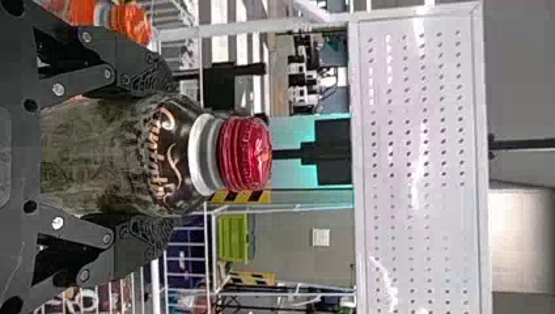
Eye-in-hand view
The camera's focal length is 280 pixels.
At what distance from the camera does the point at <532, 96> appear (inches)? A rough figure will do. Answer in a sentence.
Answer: Measured from the camera, the point at <532, 96> is 82 inches away.
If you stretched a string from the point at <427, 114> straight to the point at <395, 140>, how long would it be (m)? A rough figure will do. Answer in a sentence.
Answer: The Euclidean distance from the point at <427, 114> to the point at <395, 140> measures 0.06 meters.
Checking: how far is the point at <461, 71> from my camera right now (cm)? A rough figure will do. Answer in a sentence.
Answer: Relative to the camera, the point at <461, 71> sits at a depth of 41 centimeters.
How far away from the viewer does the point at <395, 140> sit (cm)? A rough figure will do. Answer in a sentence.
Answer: The z-distance from the camera to the point at <395, 140> is 43 centimeters.
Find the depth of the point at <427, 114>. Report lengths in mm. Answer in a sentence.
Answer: The point at <427, 114> lies at roughly 420 millimeters from the camera.
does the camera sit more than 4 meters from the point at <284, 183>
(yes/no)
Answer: No.
